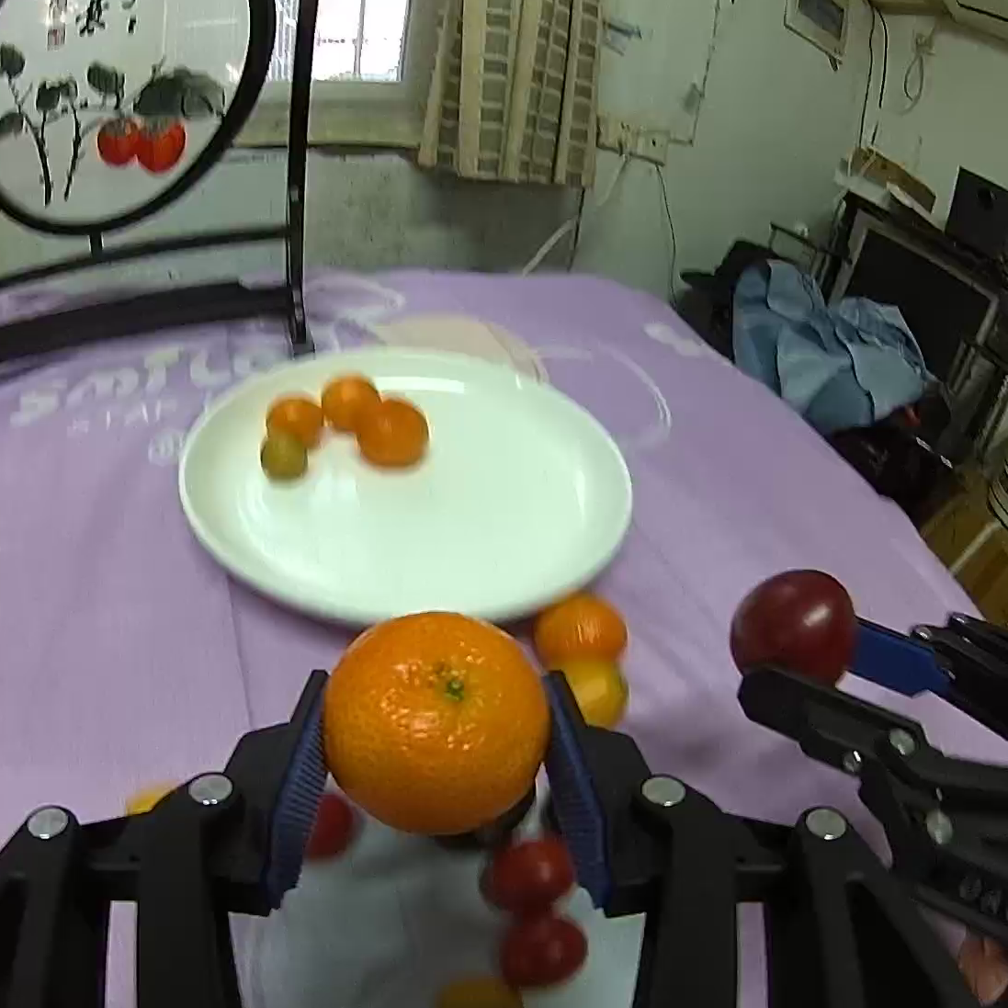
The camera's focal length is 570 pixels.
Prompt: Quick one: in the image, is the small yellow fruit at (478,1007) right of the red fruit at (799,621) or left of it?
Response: left

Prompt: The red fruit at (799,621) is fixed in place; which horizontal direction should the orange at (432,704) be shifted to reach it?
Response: right

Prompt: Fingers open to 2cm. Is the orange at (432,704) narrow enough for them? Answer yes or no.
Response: no

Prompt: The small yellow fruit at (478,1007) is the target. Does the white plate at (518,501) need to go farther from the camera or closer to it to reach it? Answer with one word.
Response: closer

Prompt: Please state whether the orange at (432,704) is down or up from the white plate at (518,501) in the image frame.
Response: down

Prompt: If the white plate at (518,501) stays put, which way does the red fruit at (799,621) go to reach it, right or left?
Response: left

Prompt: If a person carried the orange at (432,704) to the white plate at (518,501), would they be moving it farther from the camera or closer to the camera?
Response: farther

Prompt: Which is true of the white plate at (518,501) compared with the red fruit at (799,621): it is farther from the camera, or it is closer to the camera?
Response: farther

